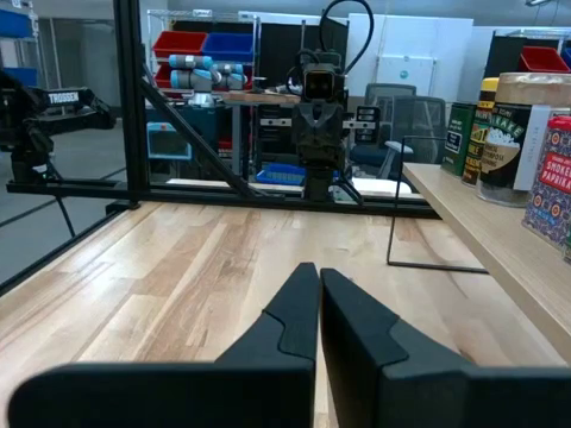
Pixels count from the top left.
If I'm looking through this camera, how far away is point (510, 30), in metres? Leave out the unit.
4.131
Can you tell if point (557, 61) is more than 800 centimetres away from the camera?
Nope.
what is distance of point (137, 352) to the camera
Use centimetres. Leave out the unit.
35.3
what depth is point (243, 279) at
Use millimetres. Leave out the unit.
494
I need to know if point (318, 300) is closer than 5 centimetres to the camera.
Nope.
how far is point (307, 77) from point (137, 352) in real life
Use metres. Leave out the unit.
0.434
